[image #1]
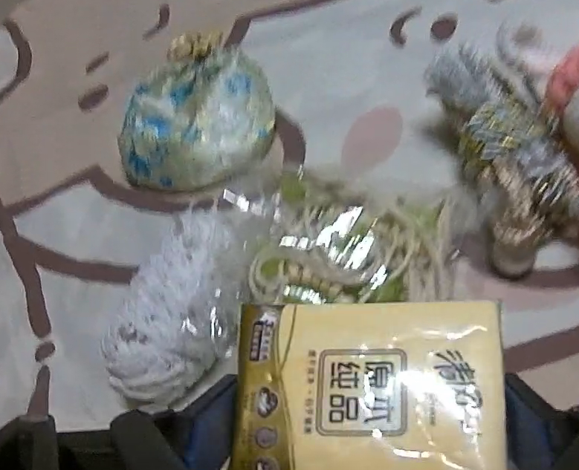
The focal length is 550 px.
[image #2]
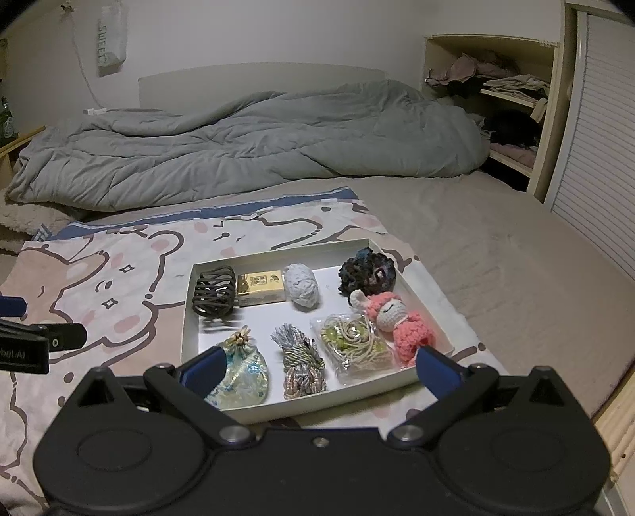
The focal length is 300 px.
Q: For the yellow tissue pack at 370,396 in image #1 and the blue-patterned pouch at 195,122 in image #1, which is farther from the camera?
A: The blue-patterned pouch is the farther one.
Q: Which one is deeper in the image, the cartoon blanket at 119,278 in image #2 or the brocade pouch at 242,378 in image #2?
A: The cartoon blanket is the farther one.
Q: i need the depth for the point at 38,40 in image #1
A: It's 42.6 cm away.
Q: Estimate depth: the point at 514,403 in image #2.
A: It's 6.1 cm away.
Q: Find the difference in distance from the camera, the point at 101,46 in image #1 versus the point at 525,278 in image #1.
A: Roughly 19.6 cm farther from the camera.
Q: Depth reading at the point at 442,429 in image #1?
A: 11.3 cm, roughly.
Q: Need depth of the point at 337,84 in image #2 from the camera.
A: Roughly 118.7 cm from the viewpoint.
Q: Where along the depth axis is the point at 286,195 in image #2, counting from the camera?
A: It's about 80.0 cm away.
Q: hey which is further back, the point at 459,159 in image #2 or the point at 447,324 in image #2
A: The point at 459,159 in image #2 is farther.
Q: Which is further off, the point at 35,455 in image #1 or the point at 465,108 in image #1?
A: the point at 465,108 in image #1
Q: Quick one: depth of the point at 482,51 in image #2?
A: About 100.2 cm from the camera.
